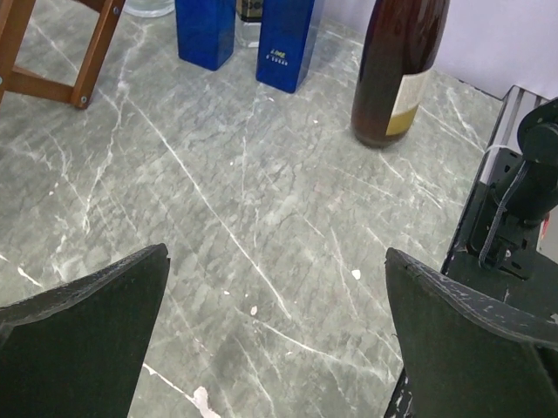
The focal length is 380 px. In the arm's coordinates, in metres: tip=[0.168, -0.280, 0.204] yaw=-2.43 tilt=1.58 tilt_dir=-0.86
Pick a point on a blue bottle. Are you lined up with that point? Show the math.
Blue bottle: pixel (206, 16)
Where the gripper would land if it went straight down: (241, 383)
Offset right in the image ≈ -0.088 m
Offset up in the image ≈ 0.394 m
Image right, in the arm's axes = (cos(yaw), sin(yaw)) = (cos(-2.43), sin(-2.43)) = (-0.757, -0.653)
Image up, in the arm's axes = (-sin(yaw), cos(yaw)) = (0.653, -0.757)
Move = offset right * image right + offset up * image up = -0.088 * (-0.757, -0.653) + 0.394 * (0.653, -0.757) = (0.324, -0.241) m
New position = tip + move = (0.168, -0.280) + (0.324, -0.241) = (0.492, -0.521) m
Length of the move = sqrt(0.324^2 + (-0.241)^2) = 0.404 m
Lined up (within 0.02 m)? 0.404 >= 0.02, so no
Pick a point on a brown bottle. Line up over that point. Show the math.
Brown bottle: pixel (408, 21)
Where the gripper would land if it went straight down: (241, 383)
Offset right in the image ≈ 0.114 m
Offset up in the image ≈ 0.274 m
Image right, in the arm's axes = (cos(yaw), sin(yaw)) = (cos(-2.43), sin(-2.43)) = (-0.757, -0.653)
Image up, in the arm's axes = (-sin(yaw), cos(yaw)) = (0.653, -0.757)
Move = offset right * image right + offset up * image up = 0.114 * (-0.757, -0.653) + 0.274 * (0.653, -0.757) = (0.093, -0.282) m
New position = tip + move = (0.168, -0.280) + (0.093, -0.282) = (0.261, -0.562) m
Length of the move = sqrt(0.093^2 + (-0.282)^2) = 0.297 m
Already lined up (within 0.02 m)? 0.297 >= 0.02, so no
